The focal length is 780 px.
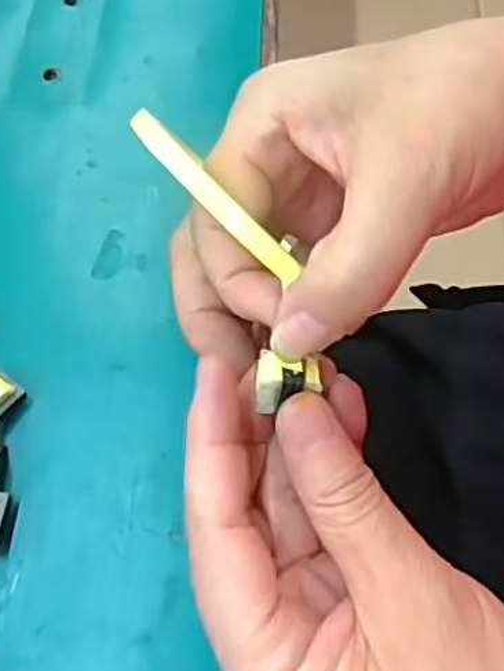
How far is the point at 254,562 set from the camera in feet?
0.659

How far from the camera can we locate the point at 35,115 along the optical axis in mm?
322

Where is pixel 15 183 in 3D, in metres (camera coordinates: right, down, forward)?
(-0.098, -0.062, 0.311)

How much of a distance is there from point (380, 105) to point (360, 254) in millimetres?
42

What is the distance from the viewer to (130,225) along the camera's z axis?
30.7 cm

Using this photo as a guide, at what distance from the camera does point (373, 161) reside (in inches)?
7.63

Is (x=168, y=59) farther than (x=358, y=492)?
Yes

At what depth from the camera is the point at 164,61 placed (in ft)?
1.094

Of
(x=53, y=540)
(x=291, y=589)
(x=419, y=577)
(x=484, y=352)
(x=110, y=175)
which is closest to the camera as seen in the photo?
(x=419, y=577)

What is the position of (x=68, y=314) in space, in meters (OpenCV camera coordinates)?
(-0.071, -0.008, 0.296)

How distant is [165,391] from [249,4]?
189 millimetres

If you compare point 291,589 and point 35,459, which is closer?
point 291,589

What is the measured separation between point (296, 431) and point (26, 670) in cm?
12.6

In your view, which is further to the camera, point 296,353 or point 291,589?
point 291,589

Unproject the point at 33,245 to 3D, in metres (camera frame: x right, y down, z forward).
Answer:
(-0.087, -0.036, 0.305)

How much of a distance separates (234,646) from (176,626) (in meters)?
0.073

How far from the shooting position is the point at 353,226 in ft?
0.629

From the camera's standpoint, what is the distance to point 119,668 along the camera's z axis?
25.7 centimetres

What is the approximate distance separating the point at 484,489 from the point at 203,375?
190 millimetres

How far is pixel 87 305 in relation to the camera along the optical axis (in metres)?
0.298

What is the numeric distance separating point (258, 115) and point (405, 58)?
4.2 centimetres

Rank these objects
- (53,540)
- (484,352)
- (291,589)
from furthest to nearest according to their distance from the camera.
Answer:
1. (484,352)
2. (53,540)
3. (291,589)

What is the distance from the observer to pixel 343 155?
0.208 meters
